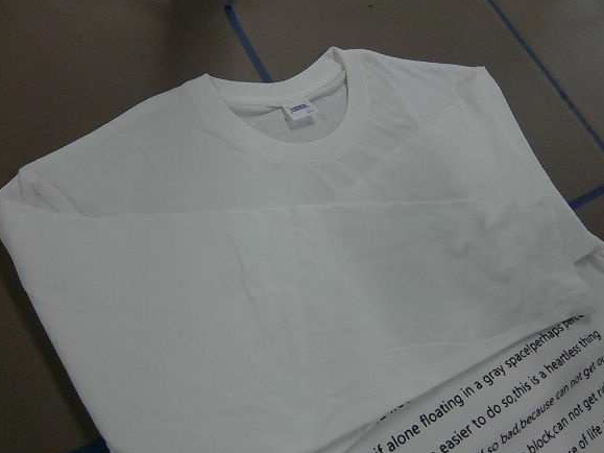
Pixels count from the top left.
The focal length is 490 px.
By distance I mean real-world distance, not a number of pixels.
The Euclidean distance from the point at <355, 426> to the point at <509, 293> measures 20.4 cm.
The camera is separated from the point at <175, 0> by 49.3 cm.
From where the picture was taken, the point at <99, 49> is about 43.7 cm away.
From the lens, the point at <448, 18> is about 63.5 cm away.
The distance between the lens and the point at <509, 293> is 45.2 cm.
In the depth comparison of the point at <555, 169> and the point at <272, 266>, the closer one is the point at <272, 266>.
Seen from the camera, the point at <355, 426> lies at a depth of 35.0 cm.
